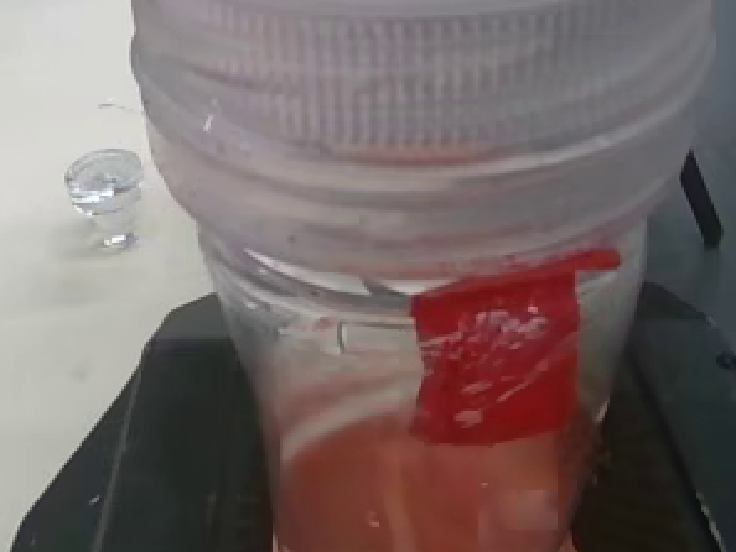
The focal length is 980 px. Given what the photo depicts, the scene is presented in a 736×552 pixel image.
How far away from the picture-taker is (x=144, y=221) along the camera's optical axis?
375 millimetres

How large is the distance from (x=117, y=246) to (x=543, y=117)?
32.6 cm

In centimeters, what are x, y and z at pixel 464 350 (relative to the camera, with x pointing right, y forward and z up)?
(0.6, 6.1, -0.4)

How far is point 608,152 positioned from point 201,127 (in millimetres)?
24

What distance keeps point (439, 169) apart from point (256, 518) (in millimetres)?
31

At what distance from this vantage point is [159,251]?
0.36 m

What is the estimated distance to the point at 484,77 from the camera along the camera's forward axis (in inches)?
2.08

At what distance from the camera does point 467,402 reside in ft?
0.21

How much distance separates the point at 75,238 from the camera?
0.37 meters

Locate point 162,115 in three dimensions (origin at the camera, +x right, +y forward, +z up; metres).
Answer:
(-0.013, 0.060, 0.010)

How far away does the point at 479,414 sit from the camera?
64mm

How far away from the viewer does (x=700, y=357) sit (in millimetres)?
72

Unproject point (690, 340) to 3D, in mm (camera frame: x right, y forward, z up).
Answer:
(23, 73, -5)

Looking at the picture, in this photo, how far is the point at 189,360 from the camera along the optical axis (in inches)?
2.85

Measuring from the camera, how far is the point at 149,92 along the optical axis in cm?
6.1

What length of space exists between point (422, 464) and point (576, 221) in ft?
0.07
